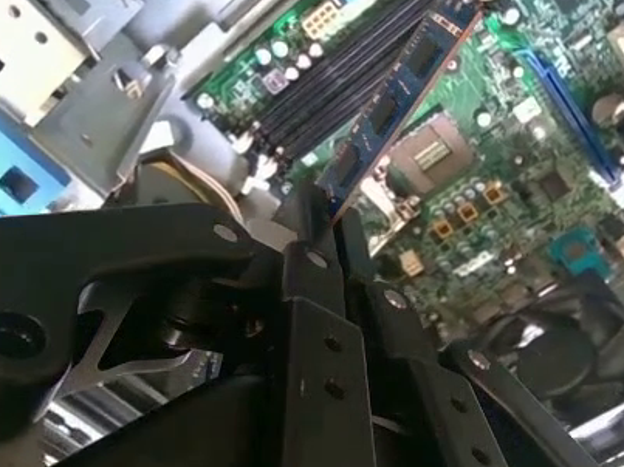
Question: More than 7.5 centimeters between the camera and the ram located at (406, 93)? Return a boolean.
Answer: true

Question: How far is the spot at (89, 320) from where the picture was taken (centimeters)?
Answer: I'd say 9.0 centimeters.

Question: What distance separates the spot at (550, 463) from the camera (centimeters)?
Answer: It's about 9.5 centimeters away.

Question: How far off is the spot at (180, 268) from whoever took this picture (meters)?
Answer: 0.098 meters, roughly.

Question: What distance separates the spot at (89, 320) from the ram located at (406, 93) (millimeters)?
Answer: Somewhere around 85 millimeters.

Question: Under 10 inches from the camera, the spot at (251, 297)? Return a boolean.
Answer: true

